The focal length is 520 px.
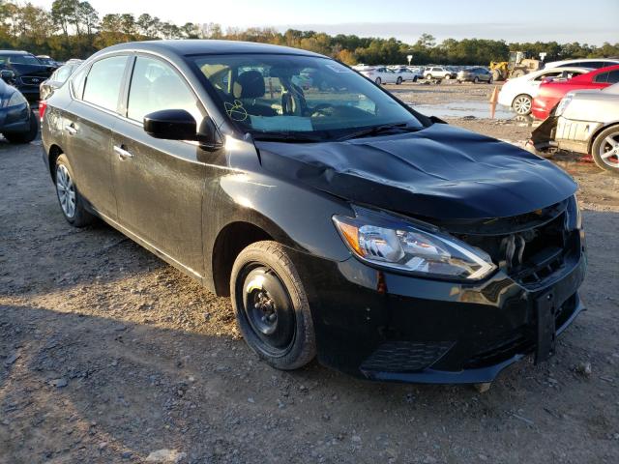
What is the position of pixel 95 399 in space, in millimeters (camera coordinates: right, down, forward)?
(-1067, 836, 2586)

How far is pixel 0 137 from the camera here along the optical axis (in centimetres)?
1105

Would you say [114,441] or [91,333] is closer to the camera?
[114,441]

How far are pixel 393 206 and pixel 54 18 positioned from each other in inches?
3343

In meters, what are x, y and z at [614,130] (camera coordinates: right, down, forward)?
(4.42, -1.46, 7.52)

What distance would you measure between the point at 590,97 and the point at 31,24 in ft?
251

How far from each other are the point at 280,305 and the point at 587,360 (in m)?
1.79

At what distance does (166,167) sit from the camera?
3.25m

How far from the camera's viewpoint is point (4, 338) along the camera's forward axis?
3133 mm

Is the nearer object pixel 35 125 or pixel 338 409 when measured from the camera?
pixel 338 409

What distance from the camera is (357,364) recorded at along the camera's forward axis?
2348mm

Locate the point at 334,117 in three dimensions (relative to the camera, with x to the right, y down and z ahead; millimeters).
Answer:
(158, -735, 3330)

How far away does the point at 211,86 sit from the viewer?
3.15 meters

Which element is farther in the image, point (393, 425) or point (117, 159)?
point (117, 159)

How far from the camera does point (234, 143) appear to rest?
285 centimetres

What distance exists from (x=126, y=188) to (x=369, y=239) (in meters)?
2.22

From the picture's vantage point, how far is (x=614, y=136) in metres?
7.61

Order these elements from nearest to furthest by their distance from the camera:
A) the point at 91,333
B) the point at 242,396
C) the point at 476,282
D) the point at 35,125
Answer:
the point at 476,282
the point at 242,396
the point at 91,333
the point at 35,125

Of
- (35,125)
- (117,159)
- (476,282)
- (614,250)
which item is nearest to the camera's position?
(476,282)

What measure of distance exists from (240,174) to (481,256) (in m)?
1.29

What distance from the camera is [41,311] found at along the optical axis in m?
3.46

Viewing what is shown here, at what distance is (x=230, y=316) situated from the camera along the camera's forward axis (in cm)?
342

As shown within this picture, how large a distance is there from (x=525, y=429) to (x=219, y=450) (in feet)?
4.60
